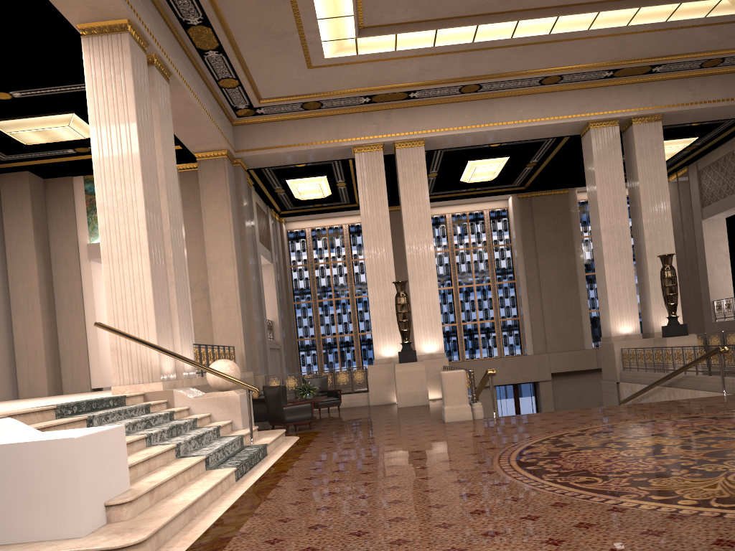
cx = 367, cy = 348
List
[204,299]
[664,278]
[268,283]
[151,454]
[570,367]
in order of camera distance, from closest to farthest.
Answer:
[151,454], [664,278], [204,299], [268,283], [570,367]

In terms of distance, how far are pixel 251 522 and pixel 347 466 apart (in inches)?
85.8

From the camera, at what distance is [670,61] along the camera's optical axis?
569 inches

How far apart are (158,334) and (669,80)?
44.2 ft

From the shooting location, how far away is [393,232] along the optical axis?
874 inches

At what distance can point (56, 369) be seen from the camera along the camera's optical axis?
15.4 meters

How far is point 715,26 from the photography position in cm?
1314

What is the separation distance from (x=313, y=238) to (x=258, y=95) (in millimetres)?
8826

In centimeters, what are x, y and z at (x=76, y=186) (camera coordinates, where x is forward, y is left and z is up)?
(1574, 724, 401)

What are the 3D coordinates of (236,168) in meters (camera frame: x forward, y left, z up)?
(15.61, 3.23, 4.42)

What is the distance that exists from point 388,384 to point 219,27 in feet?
27.2

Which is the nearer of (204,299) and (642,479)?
(642,479)

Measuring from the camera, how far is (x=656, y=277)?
15341 mm

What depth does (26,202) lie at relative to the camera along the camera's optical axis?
1501cm

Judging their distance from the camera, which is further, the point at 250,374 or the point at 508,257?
the point at 508,257

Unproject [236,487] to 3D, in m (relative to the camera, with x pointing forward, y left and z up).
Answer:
(6.23, 1.29, -1.37)

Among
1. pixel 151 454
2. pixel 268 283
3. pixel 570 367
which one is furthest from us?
pixel 570 367

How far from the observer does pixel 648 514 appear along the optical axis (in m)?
3.98

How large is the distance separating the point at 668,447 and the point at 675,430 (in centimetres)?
109

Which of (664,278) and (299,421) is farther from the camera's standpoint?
(664,278)

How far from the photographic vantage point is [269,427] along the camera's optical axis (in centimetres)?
1179

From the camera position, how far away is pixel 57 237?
15.7 m

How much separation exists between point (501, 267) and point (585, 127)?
756cm
